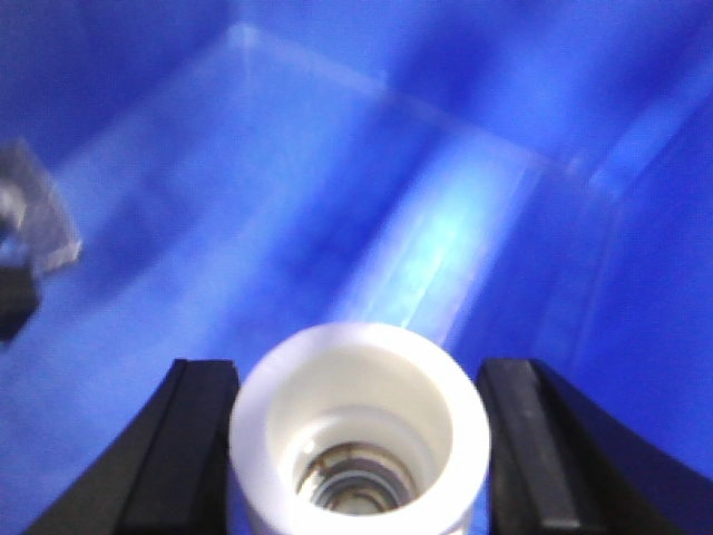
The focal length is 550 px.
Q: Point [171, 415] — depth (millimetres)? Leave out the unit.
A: 89
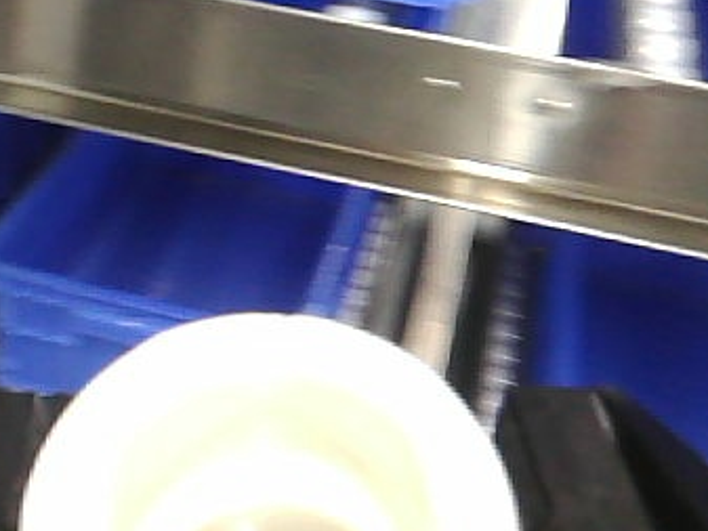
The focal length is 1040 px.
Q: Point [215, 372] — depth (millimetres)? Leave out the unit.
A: 111
